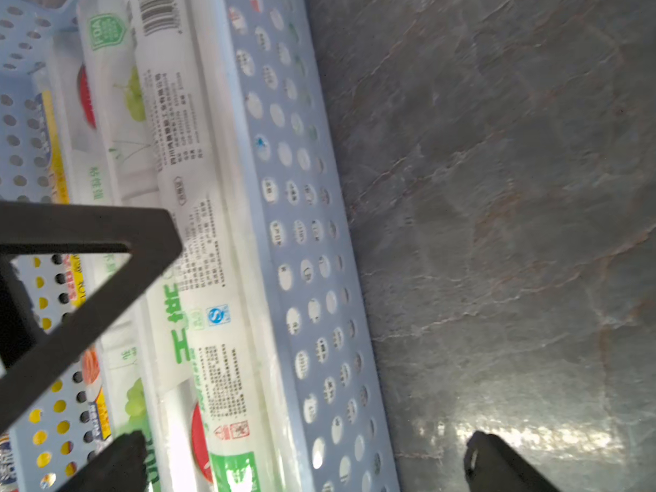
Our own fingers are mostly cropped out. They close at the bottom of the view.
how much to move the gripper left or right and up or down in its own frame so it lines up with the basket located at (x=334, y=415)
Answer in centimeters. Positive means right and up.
1.2, -2.6
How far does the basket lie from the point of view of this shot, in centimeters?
13.9
